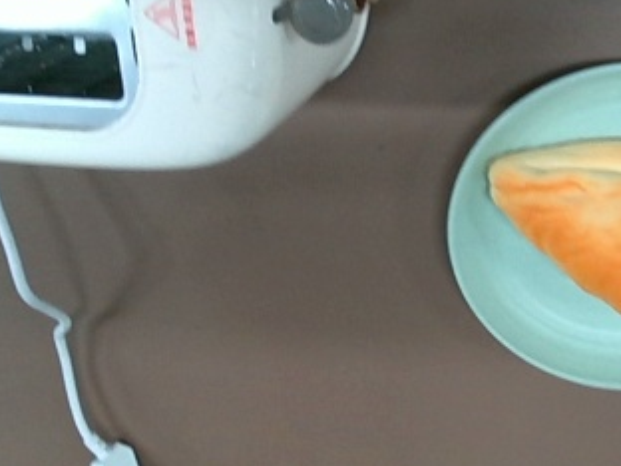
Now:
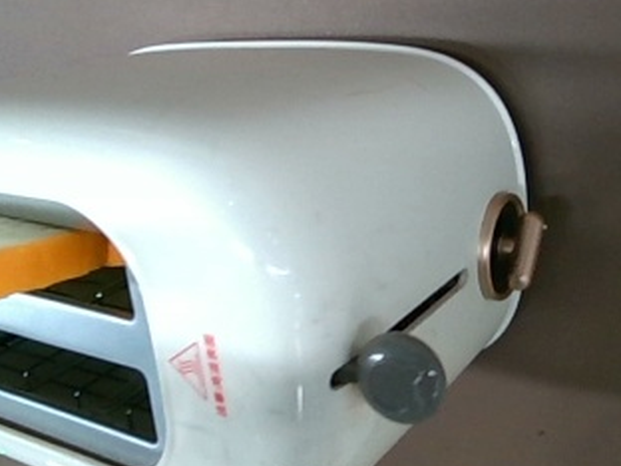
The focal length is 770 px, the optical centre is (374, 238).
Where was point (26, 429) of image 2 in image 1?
out of view
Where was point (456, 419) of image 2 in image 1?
[312, 147]
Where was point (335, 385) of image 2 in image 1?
[275, 20]
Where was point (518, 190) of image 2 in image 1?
out of view
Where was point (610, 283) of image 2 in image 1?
[430, 14]
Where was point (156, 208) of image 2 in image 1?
out of view
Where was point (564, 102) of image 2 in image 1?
out of view
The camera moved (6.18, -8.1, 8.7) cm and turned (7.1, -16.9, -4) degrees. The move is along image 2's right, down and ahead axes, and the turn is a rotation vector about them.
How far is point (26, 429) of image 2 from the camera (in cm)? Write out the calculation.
Match in image 1: out of view, so can't triangulate
Depth: about 27.0 cm
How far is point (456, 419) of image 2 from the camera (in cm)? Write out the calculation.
Match in image 1: (312, 147)
Lens distortion: small
Corrected for the turn = (312, 147) rotated by (-7.1, 16.9, 4) degrees = (545, 246)
Disparity in y = 246 - 419 = -173 px
Pixels from centre = 246 - 238 = 8 px
Depth = (focal length * move down - pixels from centre * move ahead) / disparity = (770 * (-8.1) - 8 * 8.7) / (-173) = (-6237 - 69.6) / (-173) = -6306.6 / (-173) = 36.5 cm
